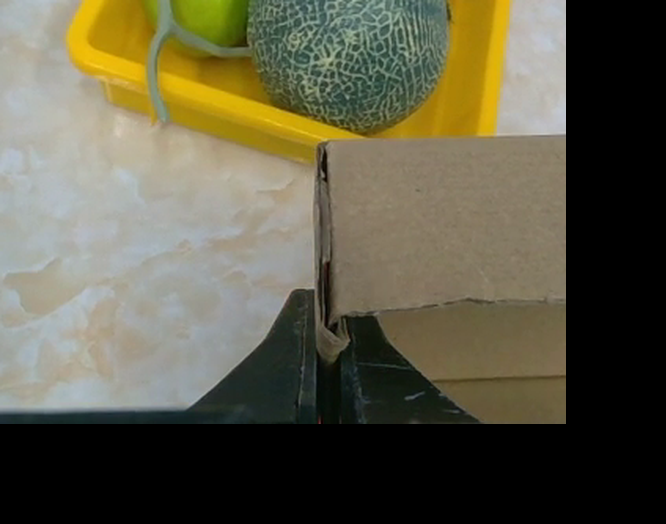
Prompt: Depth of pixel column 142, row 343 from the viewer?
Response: 34.5 centimeters

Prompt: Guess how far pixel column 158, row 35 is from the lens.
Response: 34.4 centimeters

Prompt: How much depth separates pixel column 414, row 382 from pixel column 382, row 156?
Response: 3.8 centimeters

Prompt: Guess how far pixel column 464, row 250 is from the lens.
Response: 10.4 centimeters

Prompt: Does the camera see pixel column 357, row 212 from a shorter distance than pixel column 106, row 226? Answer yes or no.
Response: yes

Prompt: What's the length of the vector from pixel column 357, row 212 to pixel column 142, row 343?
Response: 25.9 centimeters

